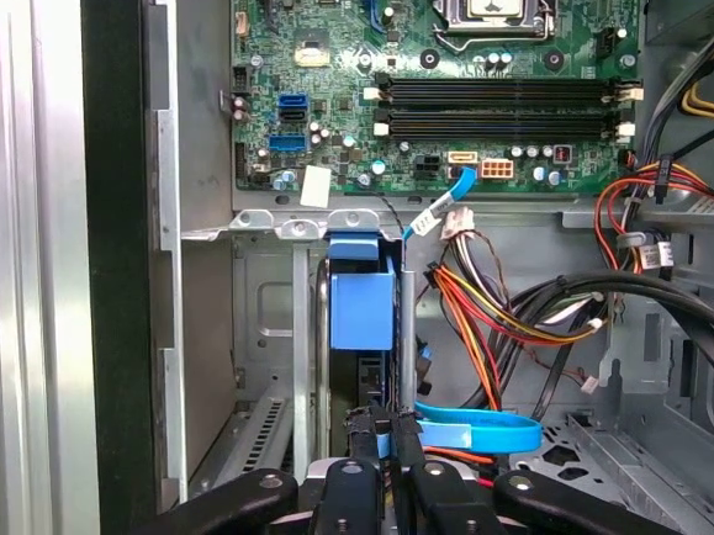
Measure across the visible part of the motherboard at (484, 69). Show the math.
Physical size ≈ 24.5 cm
Opposite edges: (232, 69), (635, 69)
Apparent size = 635 − 232 = 403 px
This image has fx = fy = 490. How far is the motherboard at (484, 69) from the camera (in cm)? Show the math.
Distance = focal length × physical size / apparent size = 490 × 24.5 / 403 = 29.8 cm
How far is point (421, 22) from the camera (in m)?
0.296
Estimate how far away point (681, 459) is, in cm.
25.5
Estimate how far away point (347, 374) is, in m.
0.173
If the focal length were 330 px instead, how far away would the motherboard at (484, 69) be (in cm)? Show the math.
Distance = focal length × physical size / apparent size = 330 × 24.5 / 403 = 20.1 cm
